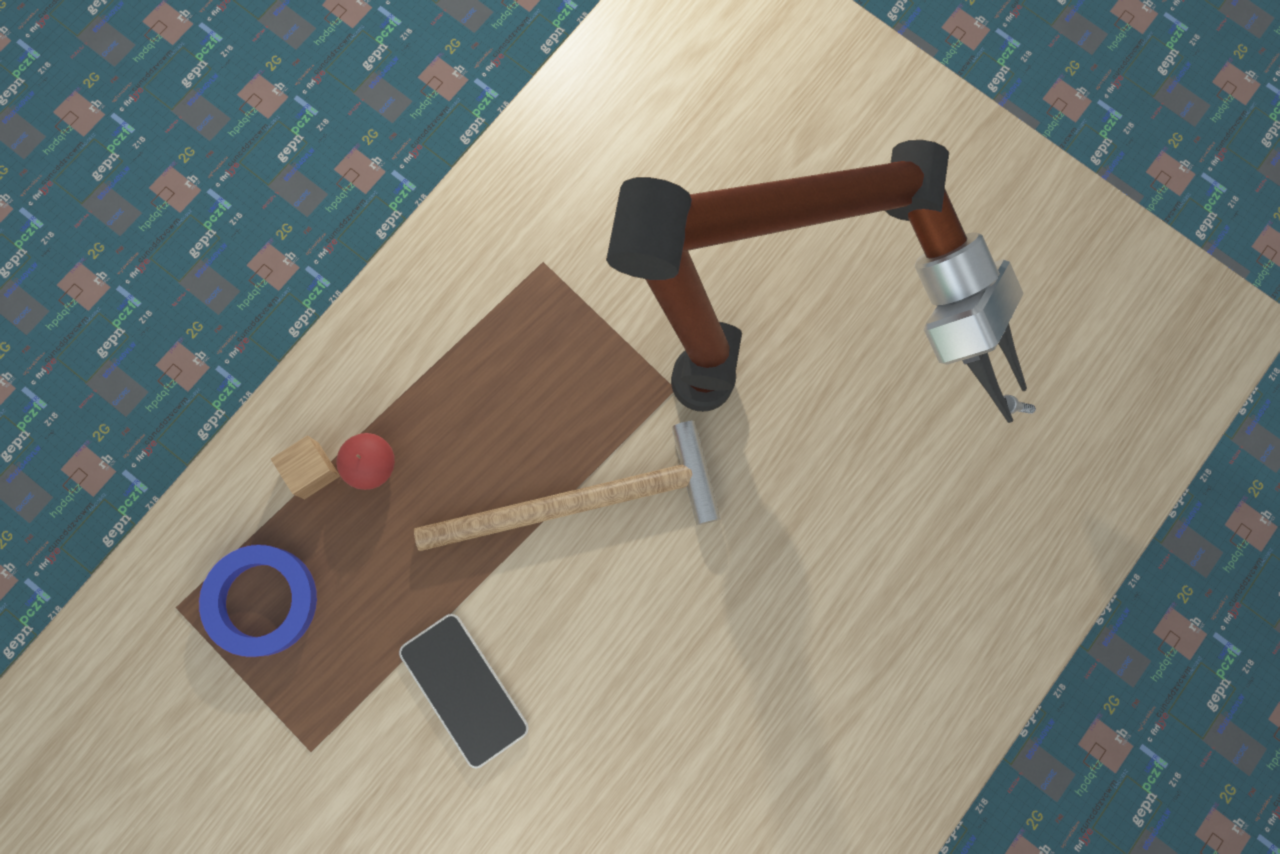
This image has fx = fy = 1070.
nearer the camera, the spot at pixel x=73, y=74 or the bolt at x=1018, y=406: the bolt at x=1018, y=406
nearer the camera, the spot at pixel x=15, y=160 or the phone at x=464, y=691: the phone at x=464, y=691
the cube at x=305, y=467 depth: 111.2 cm
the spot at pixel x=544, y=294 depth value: 120.2 cm
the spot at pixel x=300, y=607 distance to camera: 110.5 cm
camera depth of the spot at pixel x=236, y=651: 109.5 cm
